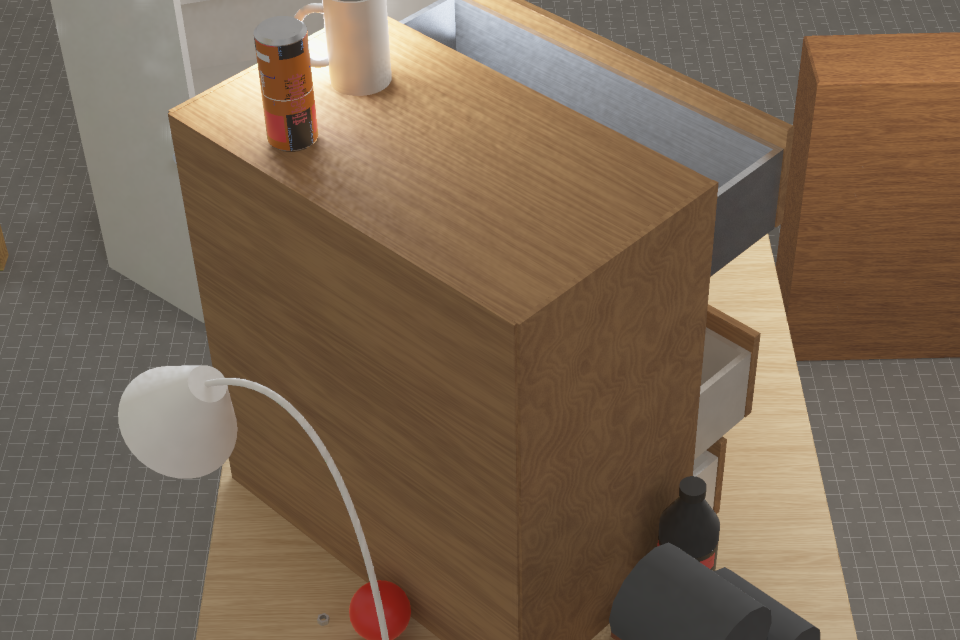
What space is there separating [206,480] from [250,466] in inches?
38.03

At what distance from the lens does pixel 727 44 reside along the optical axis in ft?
13.398

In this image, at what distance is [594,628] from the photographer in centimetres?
192.2

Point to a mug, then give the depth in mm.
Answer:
(354,44), 1742 mm

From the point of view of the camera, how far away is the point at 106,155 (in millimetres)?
3235

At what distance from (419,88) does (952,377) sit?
1725 mm

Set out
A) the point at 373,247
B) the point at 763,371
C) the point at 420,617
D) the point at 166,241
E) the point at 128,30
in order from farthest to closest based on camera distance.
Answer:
the point at 166,241 → the point at 128,30 → the point at 763,371 → the point at 420,617 → the point at 373,247

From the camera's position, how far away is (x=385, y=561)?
1936 mm

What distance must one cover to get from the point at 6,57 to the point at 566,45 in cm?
256.9

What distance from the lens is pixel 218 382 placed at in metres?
1.604

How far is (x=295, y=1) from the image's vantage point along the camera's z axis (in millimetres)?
3462

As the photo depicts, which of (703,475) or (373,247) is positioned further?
(703,475)

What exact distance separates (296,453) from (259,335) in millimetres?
168

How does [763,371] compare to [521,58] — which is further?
[763,371]

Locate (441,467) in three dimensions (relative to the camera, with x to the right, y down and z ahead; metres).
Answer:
(-0.040, 0.154, 1.727)

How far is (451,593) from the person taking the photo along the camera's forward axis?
1856 millimetres

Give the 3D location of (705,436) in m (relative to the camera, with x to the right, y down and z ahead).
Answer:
(0.263, 0.136, 1.935)

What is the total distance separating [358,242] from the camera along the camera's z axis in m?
1.619
